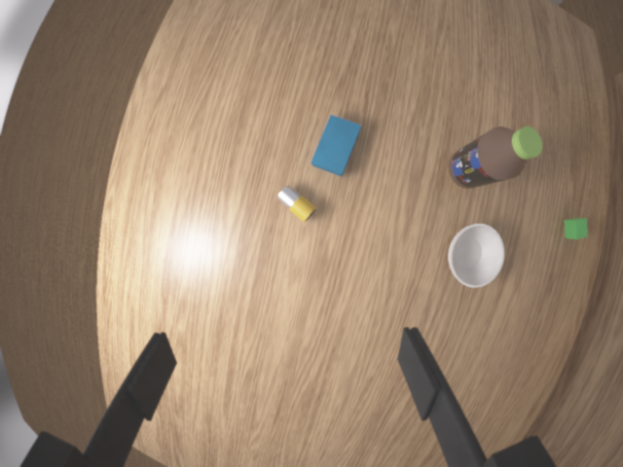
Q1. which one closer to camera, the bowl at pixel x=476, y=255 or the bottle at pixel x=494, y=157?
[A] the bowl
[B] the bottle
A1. [B] the bottle

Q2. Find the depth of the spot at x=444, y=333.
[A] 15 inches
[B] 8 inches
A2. [A] 15 inches

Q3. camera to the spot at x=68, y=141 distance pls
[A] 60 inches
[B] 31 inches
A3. [A] 60 inches

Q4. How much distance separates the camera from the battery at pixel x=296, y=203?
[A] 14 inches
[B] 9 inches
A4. [A] 14 inches

